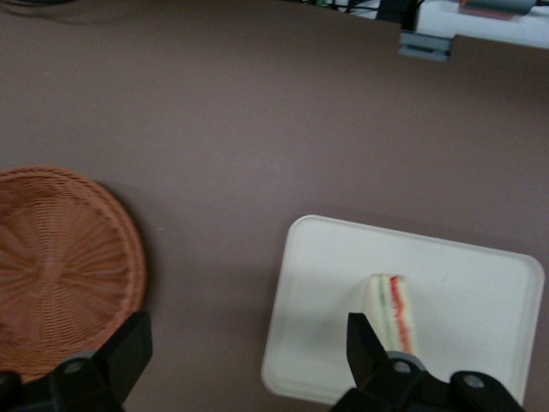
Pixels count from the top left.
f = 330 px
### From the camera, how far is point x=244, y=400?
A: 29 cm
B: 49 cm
B

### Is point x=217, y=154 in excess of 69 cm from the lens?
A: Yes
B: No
B

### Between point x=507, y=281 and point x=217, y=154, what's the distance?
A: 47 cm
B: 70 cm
A

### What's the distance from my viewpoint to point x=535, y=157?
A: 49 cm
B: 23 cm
A

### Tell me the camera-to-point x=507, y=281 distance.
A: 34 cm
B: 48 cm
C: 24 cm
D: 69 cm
B

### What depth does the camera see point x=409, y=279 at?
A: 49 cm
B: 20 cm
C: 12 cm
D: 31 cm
A

